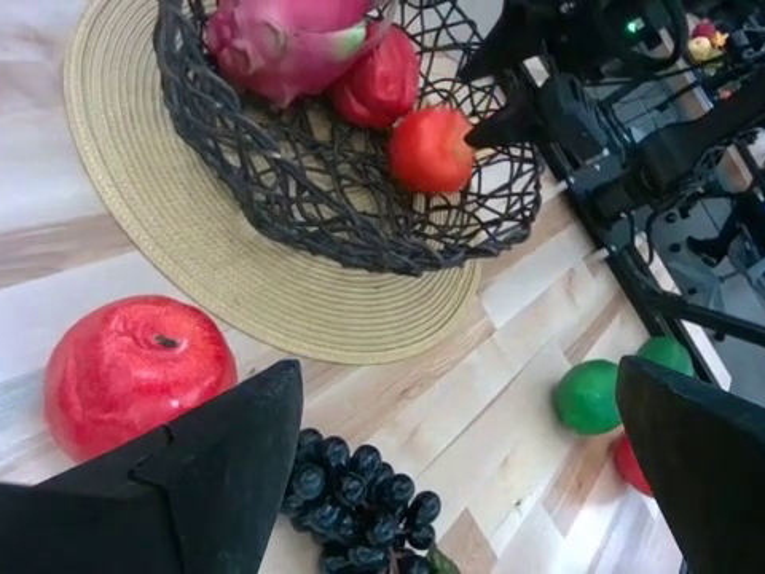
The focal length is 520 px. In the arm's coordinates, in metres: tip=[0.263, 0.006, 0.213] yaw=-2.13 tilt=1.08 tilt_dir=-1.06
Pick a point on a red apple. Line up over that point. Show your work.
Red apple: at (137, 375)
Where the gripper would land: (132, 505)
Gap right in the image ≈ -0.029 m
Gap up in the image ≈ 0.039 m
Image right, in the arm's axes = (cos(yaw), sin(yaw)) = (cos(-2.13), sin(-2.13)) = (-0.531, -0.848)
Image up, in the arm's axes = (-sin(yaw), cos(yaw)) = (0.848, -0.531)
Move = gap right · image right + gap up · image up = -0.029 · (-0.531, -0.848) + 0.039 · (0.848, -0.531) = (0.048, 0.004) m
Goal = tip + move = (0.263, 0.006) + (0.048, 0.004) = (0.311, 0.010) m
Distance to move = √(0.048² + 0.004²) = 0.048 m
Already lined up (within 0.02 m)? 0.048 ≥ 0.02, so no
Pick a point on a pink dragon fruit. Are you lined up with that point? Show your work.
Pink dragon fruit: at (289, 37)
Where the gripper would land: (132, 505)
Gap right in the image ≈ -0.003 m
Gap up in the image ≈ 0.279 m
Image right, in the arm's axes = (cos(yaw), sin(yaw)) = (cos(-2.13), sin(-2.13)) = (-0.531, -0.848)
Image up, in the arm's axes = (-sin(yaw), cos(yaw)) = (0.848, -0.531)
Move = gap right · image right + gap up · image up = -0.003 · (-0.531, -0.848) + 0.279 · (0.848, -0.531) = (0.238, -0.146) m
Goal = tip + move = (0.263, 0.006) + (0.238, -0.146) = (0.501, -0.140) m
Distance to move = √(0.238² + (-0.146)²) = 0.279 m
Lined up (within 0.02 m)? 0.279 ≥ 0.02, so no
